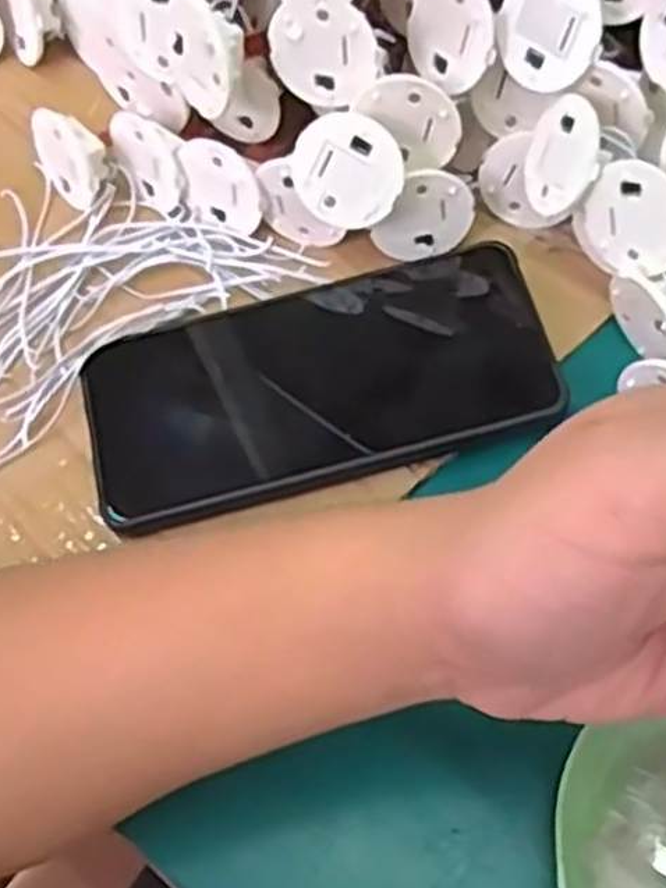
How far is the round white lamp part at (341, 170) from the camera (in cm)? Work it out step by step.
Opposite edges: (347, 111), (347, 232)
True size ≈ 4.2 cm
Size in pixels = 232 - 111 = 121 px
Focal length ≈ 1000 px
Depth = focal length · true size / size in pixels = 1000 · 4.2 / 121 = 34.7 cm
